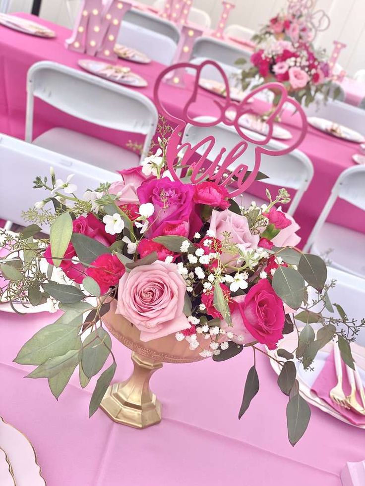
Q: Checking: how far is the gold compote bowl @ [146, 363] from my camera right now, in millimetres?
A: 1153 millimetres
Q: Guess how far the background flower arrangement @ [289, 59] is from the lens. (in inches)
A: 89.7 inches
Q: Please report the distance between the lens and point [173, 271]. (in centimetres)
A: 102.0 centimetres
